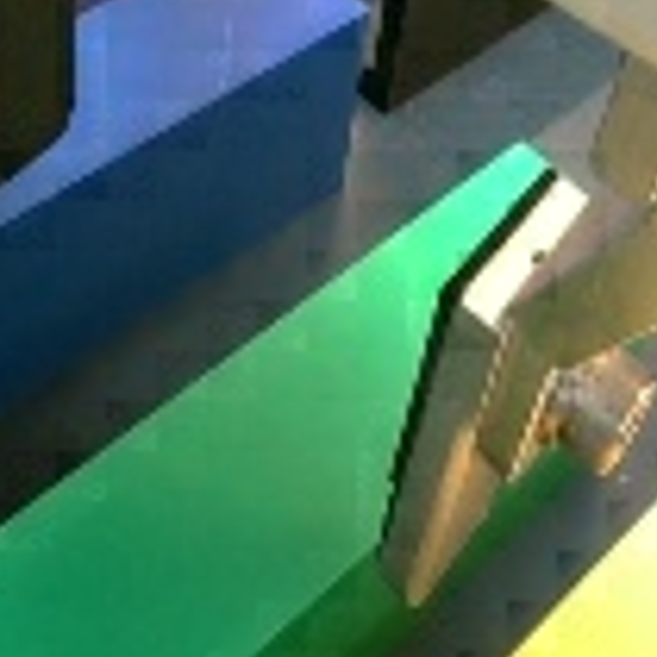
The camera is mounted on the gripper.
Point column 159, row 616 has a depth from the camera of 14.0 cm.
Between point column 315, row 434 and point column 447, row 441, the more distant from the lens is point column 315, row 434.
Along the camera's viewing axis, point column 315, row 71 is 23.0 cm out.
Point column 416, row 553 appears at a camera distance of 12.8 cm.
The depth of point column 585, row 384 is 11.2 cm.
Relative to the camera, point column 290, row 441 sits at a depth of 16.2 cm.
